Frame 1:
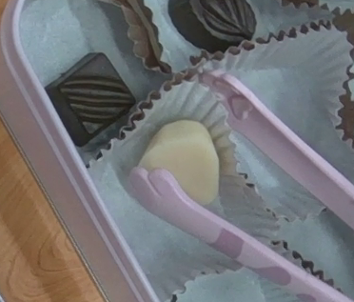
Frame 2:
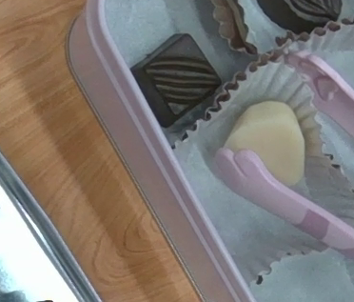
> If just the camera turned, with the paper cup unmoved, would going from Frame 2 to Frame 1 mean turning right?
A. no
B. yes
B
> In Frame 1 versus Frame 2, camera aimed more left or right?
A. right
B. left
A
